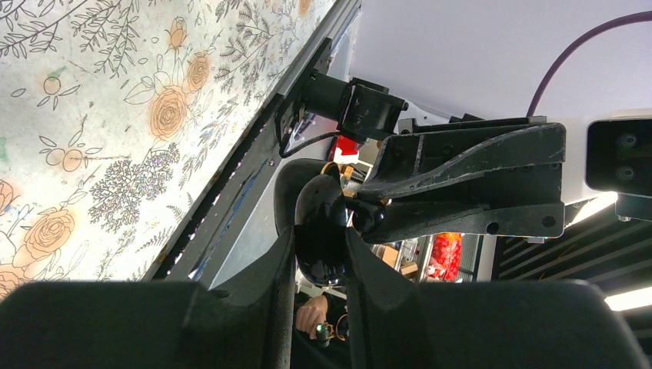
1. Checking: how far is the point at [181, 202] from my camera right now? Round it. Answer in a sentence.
The point at [181, 202] appears at a camera distance of 30 cm.
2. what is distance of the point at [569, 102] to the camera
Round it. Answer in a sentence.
The point at [569, 102] appears at a camera distance of 71 cm.
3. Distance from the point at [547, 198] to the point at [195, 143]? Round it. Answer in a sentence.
The vector from the point at [195, 143] to the point at [547, 198] has a length of 27 cm.
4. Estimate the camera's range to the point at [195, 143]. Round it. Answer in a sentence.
From the lens, the point at [195, 143] is about 29 cm away.
